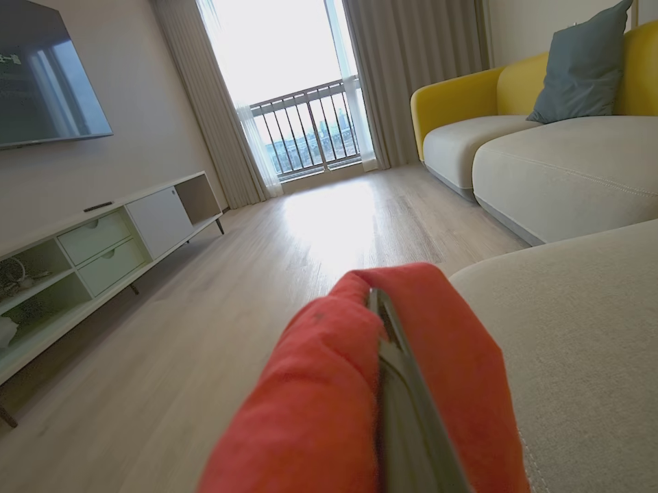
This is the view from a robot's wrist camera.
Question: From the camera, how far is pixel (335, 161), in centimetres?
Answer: 363.7 cm.

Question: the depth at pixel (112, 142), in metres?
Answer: 2.230 m.

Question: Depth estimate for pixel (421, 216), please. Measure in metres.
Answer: 1.809 m.

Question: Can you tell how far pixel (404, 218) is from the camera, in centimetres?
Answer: 185.0 cm.

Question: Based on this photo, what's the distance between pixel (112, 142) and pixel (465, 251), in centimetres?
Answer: 220.9 cm.

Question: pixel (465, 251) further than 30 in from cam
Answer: Yes.

